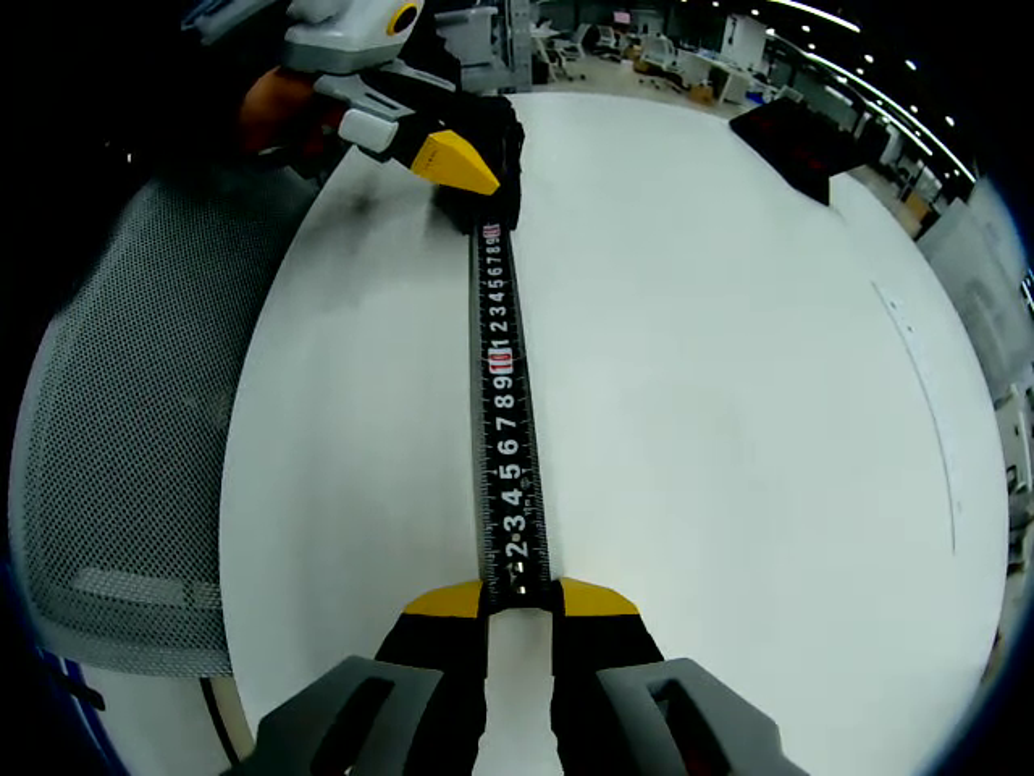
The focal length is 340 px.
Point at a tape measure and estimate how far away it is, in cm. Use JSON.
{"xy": [514, 550], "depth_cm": 11.1}
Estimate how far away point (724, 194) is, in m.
0.214
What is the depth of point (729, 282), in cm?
17.7
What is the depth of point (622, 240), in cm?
19.1
